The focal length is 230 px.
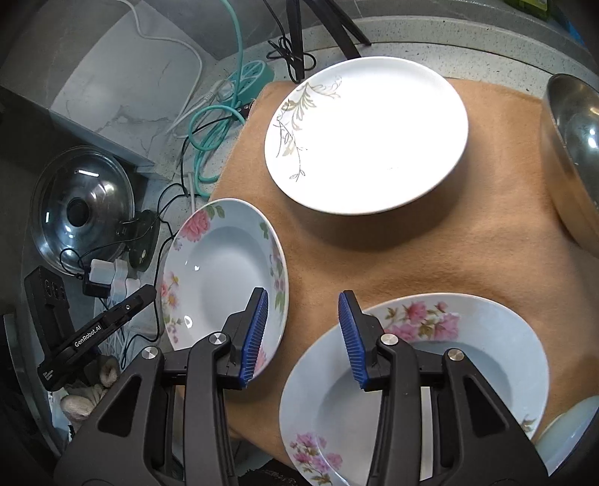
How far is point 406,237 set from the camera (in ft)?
0.476

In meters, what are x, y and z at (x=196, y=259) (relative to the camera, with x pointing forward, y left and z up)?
(0.234, 0.114, -0.024)

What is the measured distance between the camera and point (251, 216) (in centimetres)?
18.5

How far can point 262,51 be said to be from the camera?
1.152ft

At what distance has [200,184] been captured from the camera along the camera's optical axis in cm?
34.3

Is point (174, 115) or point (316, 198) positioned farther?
point (174, 115)

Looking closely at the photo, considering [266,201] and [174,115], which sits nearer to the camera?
[266,201]

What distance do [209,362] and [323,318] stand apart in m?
0.108

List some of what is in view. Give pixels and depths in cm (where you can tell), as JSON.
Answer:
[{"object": "shiny metal bowl", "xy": [572, 157]}, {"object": "big white plate", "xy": [370, 135], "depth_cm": 17.8}, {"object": "tan cloth", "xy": [449, 246], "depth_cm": 12.7}]

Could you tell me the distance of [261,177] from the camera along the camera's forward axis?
0.225 metres

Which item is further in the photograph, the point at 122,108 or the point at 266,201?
the point at 122,108

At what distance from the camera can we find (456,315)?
4.18 inches

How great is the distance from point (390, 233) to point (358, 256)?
28 mm

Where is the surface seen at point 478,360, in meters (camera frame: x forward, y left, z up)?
(0.094, -0.109, -0.075)

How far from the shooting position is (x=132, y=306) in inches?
6.88

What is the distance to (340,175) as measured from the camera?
0.590 feet

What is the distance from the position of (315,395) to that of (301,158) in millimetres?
189

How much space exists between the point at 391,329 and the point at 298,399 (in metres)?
0.076
